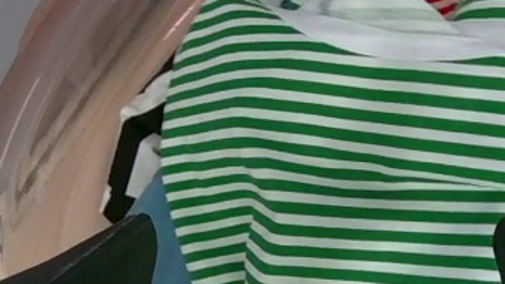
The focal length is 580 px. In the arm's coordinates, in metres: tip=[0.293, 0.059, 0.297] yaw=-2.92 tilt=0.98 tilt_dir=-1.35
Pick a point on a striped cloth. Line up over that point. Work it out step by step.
Striped cloth: pixel (340, 180)
Where the gripper would land: (330, 227)
Error right in the picture: about 0.005 m
Error up in the picture: about 0.020 m
Picture right, in the arm's axes = (cos(yaw), sin(yaw)) = (cos(-2.92), sin(-2.92)) = (-0.976, -0.220)
Picture up, in the arm's axes = (-sin(yaw), cos(yaw)) = (0.220, -0.976)
Move = error right * picture right + error up * picture up = 0.005 * (-0.976, -0.220) + 0.020 * (0.220, -0.976) = (0.000, -0.021) m
New position = tip + move = (0.293, 0.059) + (0.000, -0.021) = (0.293, 0.038) m
Length of the move = sqrt(0.000^2 + (-0.021)^2) = 0.021 m
Lined up to begin with (within 0.02 m)? 0.021 >= 0.02, so no
